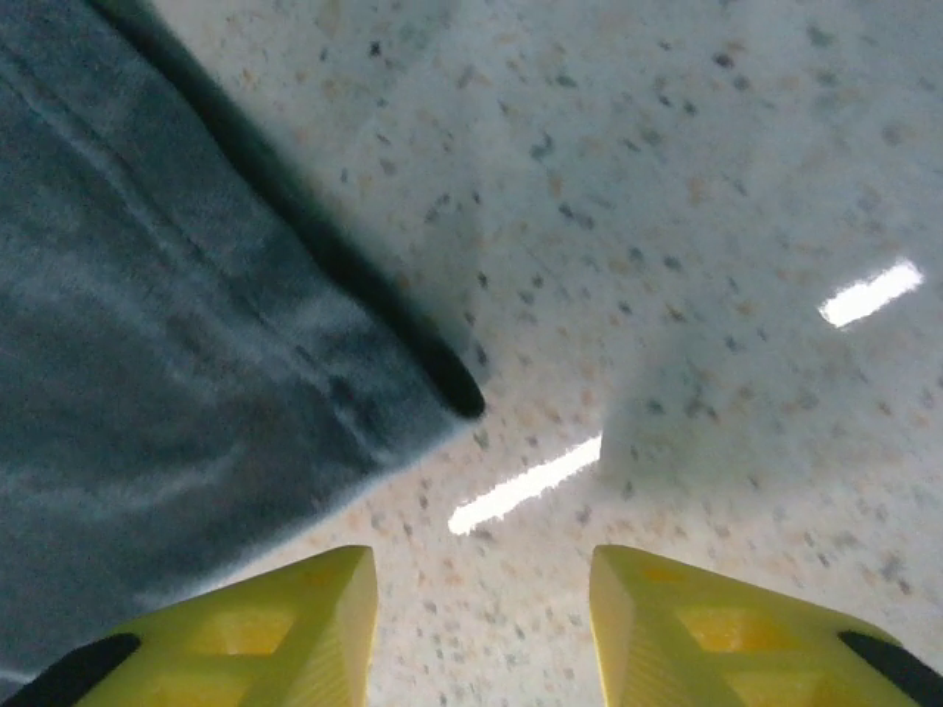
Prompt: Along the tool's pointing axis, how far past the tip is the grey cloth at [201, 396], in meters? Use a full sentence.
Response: Moving straight along its axis, the tool tip reaches the level of the grey cloth at [201, 396] after 0.030 meters.

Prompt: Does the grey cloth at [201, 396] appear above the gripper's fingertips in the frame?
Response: Yes.

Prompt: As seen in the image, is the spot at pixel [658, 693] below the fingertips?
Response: Yes.

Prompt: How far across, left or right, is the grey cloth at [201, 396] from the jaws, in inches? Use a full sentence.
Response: The left/right displacement of the grey cloth at [201, 396] relative to the tool tip is 2.2 inches left.

